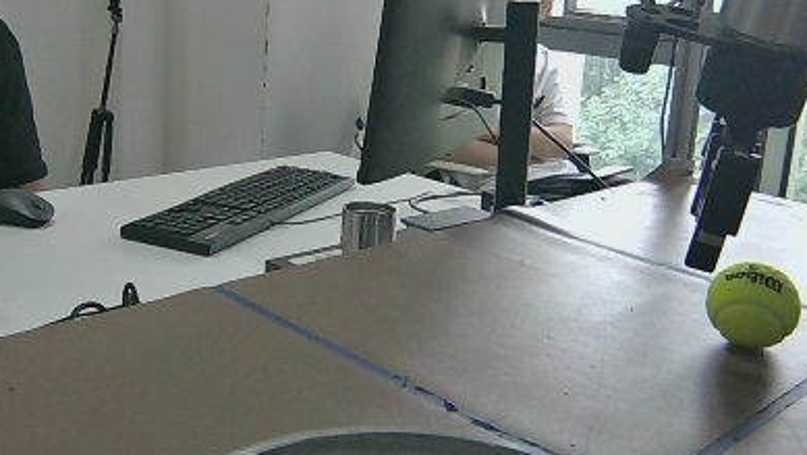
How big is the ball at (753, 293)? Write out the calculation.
True span ≈ 6.5 cm
Endpoints: (753, 262), (753, 348)
Span in pixels = 348 − 262 = 86 px
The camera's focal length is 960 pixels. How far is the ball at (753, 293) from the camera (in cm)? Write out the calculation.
Distance from the camera = focal length × true span / span in pixels = 960 × 6.5 / 86 = 72.6 cm
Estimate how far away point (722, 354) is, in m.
0.737
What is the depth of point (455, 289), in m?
0.848
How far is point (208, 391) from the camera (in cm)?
63.2
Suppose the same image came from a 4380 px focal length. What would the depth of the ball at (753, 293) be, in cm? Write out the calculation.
Distance from the camera = focal length × true span / span in pixels = 4380 × 6.5 / 86 = 331.0 cm
